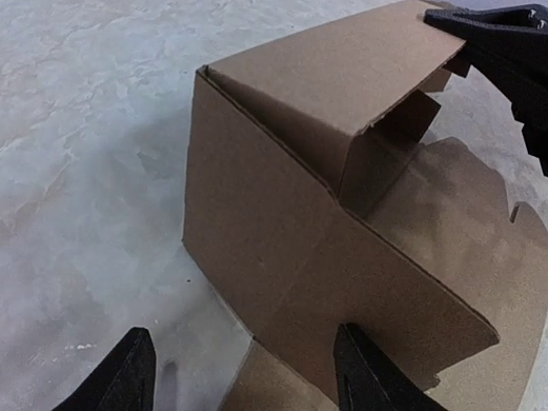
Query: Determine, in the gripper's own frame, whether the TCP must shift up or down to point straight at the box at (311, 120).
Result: Up
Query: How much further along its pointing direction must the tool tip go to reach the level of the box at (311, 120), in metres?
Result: Roughly 0.014 metres
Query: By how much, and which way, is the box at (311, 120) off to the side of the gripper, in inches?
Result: Right by 0.6 inches
